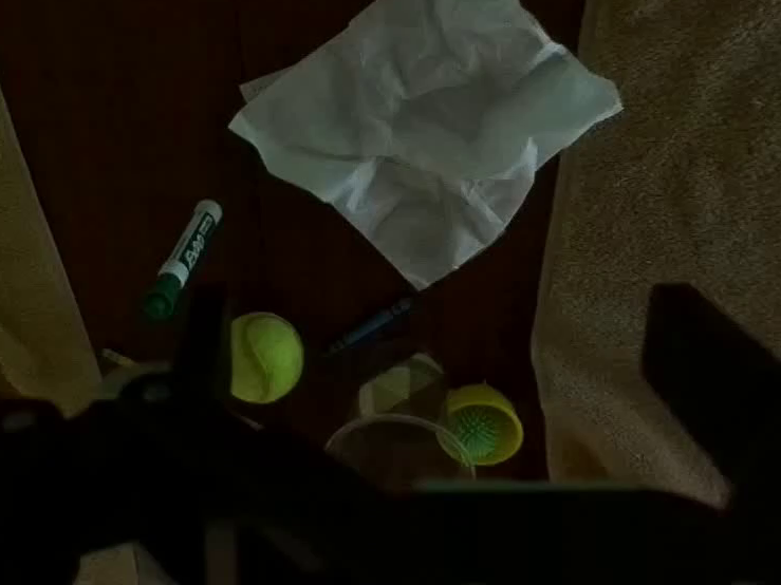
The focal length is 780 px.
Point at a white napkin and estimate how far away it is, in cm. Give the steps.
Location: (411, 124)
Edges: (329, 203), (522, 7)
Size in pixels = sqrt((522 - 329)^2 + (203 - 7)^2) = 275 px
True size: about 16.9 cm
Distance = focal length * true size / size in pixels = 780 * 16.9 / 275 = 47.9 cm
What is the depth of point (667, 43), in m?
0.439
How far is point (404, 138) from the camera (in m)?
0.481
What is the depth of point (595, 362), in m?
0.551
